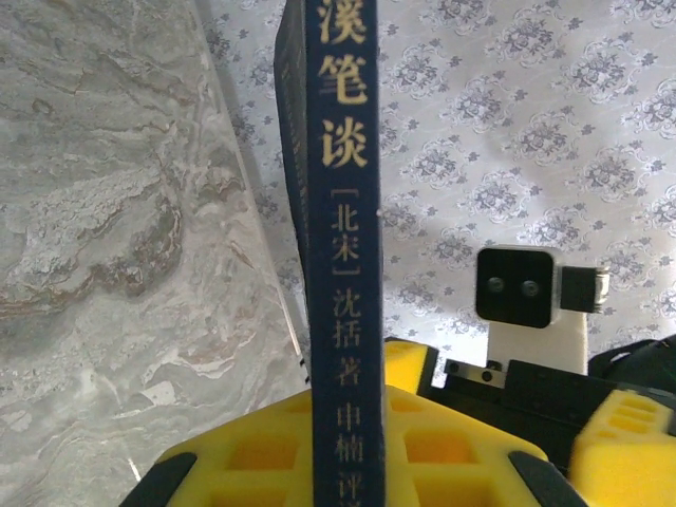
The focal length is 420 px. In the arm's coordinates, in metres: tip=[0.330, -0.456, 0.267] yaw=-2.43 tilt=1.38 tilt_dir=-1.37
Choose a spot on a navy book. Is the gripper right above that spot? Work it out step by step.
Navy book: pixel (327, 37)
Spot straight below the gripper: left of the image
Gap right in the image ≈ -0.065 m (as if seen from straight overhead; perspective puts the point's pixel right of the landing spot)
Gap up in the image ≈ 0.029 m
Image right, in the arm's axes = (cos(yaw), sin(yaw)) = (cos(-2.43), sin(-2.43)) = (-0.757, -0.653)
Image up, in the arm's axes = (-sin(yaw), cos(yaw)) = (0.653, -0.757)
Move = gap right × image right + gap up × image up = -0.065 × (-0.757, -0.653) + 0.029 × (0.653, -0.757) = (0.068, 0.020) m
New position = tip + move = (0.330, -0.456) + (0.068, 0.020) = (0.398, -0.436) m
Distance to move = √(0.068² + 0.020²) = 0.071 m
Lined up (within 0.02 m)? 0.071 ≥ 0.02, so no
